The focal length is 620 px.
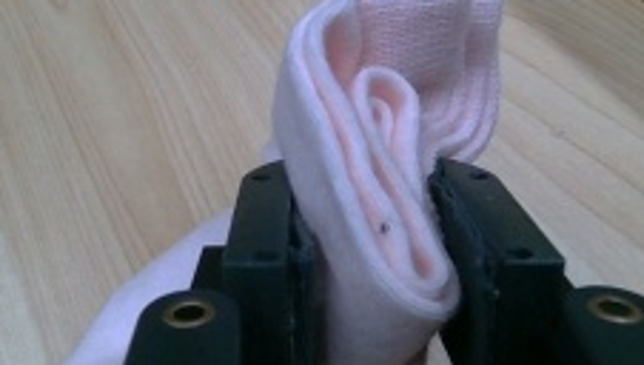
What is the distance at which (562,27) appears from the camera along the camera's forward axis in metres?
0.207

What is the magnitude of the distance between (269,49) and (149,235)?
0.075 metres

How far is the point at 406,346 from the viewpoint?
0.083m

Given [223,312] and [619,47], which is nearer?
[223,312]

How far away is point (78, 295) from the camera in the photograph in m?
0.159

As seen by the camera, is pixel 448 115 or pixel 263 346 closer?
pixel 263 346

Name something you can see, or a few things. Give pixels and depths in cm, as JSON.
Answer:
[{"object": "folded pink cloth", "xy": [394, 109], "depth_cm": 9.6}]

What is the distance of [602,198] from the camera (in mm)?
171

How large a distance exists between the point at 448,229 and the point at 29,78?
0.165m

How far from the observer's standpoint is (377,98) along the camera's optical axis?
96 mm

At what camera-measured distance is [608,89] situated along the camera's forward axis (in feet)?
0.630

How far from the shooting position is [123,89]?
0.197 metres

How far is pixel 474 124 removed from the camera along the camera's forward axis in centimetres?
11.6

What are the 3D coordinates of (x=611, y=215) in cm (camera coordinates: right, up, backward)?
(7.8, -0.9, -16.8)

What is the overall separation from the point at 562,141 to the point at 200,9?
0.128 metres

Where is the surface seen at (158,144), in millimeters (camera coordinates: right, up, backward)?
(-49, 12, -185)

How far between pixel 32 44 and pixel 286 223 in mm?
168

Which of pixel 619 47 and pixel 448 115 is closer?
pixel 448 115
